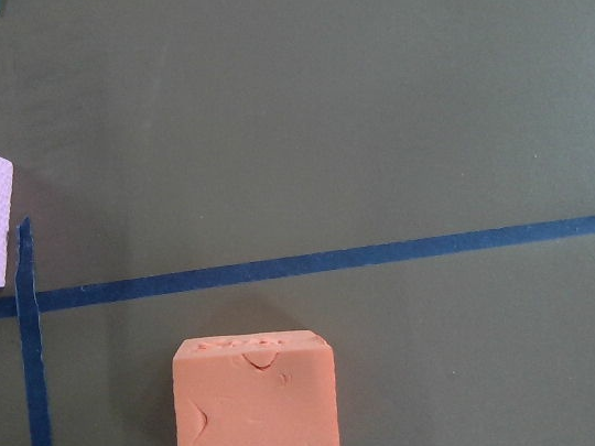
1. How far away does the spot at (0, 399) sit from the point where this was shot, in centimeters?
About 22.9 centimeters from the camera.
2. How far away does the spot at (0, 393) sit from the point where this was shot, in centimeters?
About 22.9 centimeters from the camera.
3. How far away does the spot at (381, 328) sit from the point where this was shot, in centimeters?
About 25.6 centimeters from the camera.
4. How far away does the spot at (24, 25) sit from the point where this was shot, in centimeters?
About 24.7 centimeters from the camera.
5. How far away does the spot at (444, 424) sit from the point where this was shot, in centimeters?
About 25.5 centimeters from the camera.
